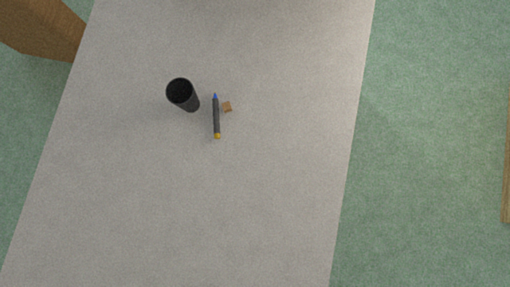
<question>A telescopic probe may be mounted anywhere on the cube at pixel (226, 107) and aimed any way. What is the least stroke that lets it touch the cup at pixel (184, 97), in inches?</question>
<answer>Approximately 2.5 in</answer>
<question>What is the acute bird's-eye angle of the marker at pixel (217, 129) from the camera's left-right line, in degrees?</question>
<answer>Approximately 86°</answer>
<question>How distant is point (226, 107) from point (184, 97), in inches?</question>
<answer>Approximately 5.1 in</answer>
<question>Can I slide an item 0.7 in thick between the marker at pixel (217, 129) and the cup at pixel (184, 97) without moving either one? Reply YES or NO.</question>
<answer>YES</answer>
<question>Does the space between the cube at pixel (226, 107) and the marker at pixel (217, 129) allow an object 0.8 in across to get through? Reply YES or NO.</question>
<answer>NO</answer>
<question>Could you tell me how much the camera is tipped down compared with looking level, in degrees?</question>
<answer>Approximately 79°</answer>
